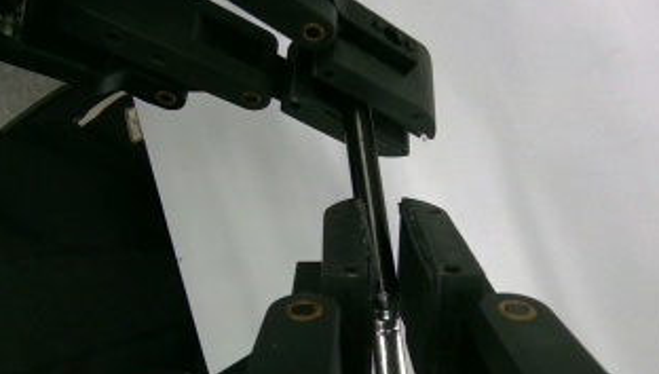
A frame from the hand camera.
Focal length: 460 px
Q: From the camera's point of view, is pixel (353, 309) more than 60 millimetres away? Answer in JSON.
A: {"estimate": true}
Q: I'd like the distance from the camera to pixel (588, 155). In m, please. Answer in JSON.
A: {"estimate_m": 0.180}
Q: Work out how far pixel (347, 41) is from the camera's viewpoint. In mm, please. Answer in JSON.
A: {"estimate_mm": 109}
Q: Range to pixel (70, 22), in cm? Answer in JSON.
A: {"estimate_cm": 9.9}
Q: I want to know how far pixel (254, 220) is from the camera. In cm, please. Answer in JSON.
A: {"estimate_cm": 20.9}
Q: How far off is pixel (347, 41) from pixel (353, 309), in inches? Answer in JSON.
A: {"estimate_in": 2.5}
